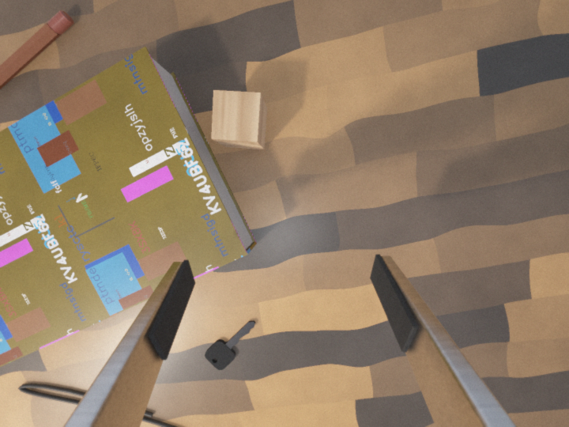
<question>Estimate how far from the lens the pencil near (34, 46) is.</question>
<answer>~6.5 inches</answer>
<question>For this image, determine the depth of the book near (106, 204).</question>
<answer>~5.8 inches</answer>
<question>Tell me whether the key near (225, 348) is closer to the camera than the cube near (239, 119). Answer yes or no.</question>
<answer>no</answer>
